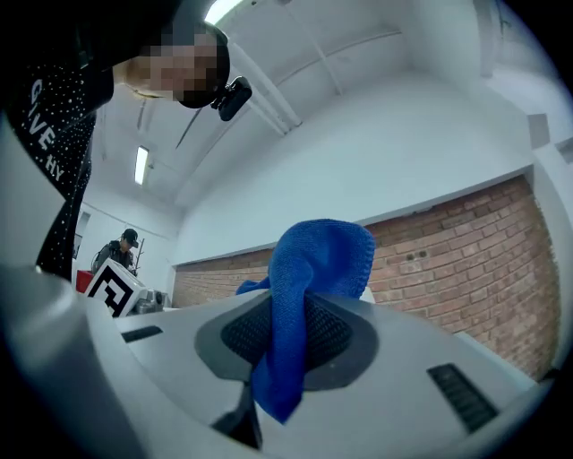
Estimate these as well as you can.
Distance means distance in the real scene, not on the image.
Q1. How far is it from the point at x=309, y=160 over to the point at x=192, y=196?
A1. 342.1cm

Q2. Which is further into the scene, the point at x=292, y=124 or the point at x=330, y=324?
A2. the point at x=292, y=124

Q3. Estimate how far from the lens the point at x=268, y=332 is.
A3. 8.7cm

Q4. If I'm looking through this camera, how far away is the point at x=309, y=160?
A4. 107.3cm

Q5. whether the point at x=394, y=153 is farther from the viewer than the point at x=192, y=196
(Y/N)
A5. N

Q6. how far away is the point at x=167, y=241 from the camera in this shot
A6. 309.4cm

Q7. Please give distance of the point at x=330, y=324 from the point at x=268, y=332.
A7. 5.1cm

